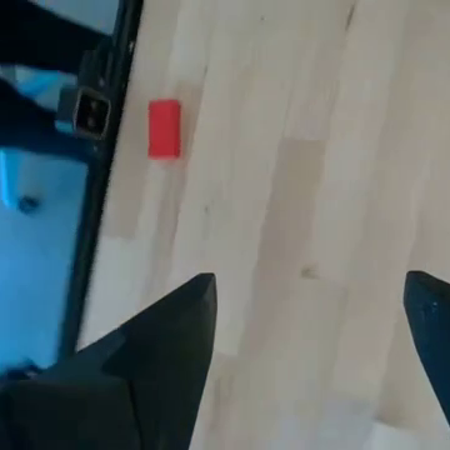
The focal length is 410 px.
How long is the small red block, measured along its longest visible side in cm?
6.5 centimeters

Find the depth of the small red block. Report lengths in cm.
43.5 centimeters

